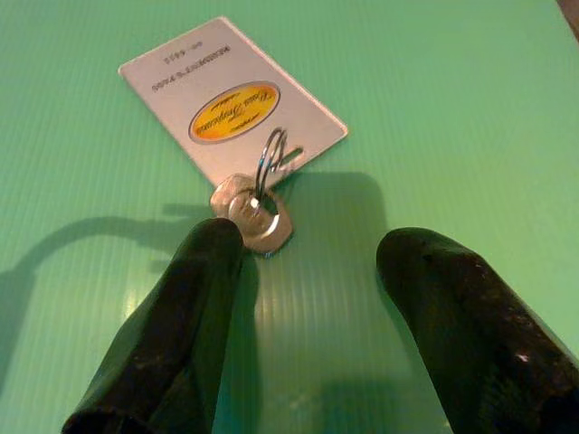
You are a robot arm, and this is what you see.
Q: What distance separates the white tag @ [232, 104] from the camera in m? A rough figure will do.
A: 0.14m.
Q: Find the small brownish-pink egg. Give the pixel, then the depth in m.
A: I can't see the small brownish-pink egg here.
